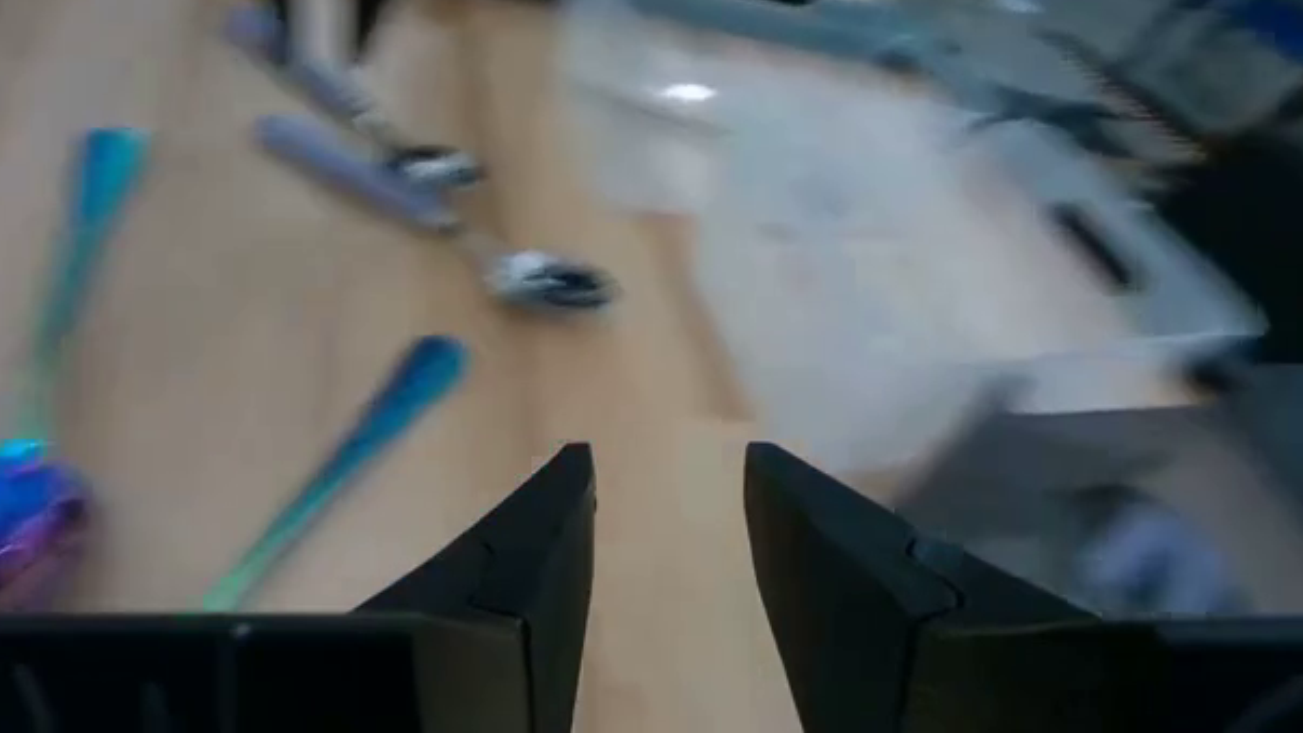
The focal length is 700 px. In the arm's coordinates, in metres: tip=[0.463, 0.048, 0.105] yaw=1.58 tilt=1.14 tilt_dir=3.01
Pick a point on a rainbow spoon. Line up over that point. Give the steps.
Rainbow spoon: at (5, 509)
Spot straight below the gripper: (530, 692)
Error right in the picture ≈ -0.134 m
Error up in the picture ≈ 0.025 m
Picture right, in the arm's axes = (cos(yaw), sin(yaw)) = (cos(1.58), sin(1.58)) = (-0.009, 1.000)
Picture up, in the arm's axes = (-sin(yaw), cos(yaw)) = (-1.000, -0.009)
Move = error right × picture right + error up × picture up = -0.134 × (-0.009, 1.000) + 0.025 × (-1.000, -0.009) = (-0.024, -0.134) m
Target = tip + move = (0.463, 0.048) + (-0.024, -0.134) = (0.439, -0.086) m
Distance to move = √((-0.024)² + (-0.134)²) = 0.136 m
Lined up to begin with (within 0.02 m)? 0.136 ≥ 0.02, so no
